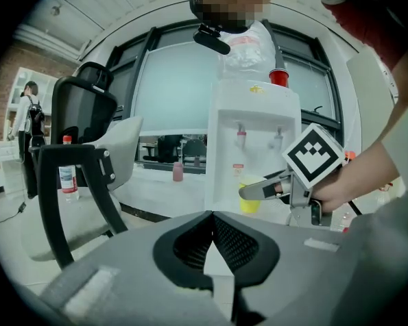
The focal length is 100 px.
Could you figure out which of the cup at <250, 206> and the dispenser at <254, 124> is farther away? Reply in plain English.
Between the cup at <250, 206> and the dispenser at <254, 124>, the one lying at greater depth is the dispenser.
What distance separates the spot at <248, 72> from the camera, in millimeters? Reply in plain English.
The depth of the spot at <248, 72> is 292 mm.
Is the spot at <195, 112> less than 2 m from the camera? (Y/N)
Y
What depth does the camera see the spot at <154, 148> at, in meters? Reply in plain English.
Seen from the camera, the spot at <154, 148> lies at a depth of 1.14 m.
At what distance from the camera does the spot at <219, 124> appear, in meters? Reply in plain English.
Along the camera's viewing axis, the spot at <219, 124> is 0.29 m out.
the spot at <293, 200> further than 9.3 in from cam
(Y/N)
N
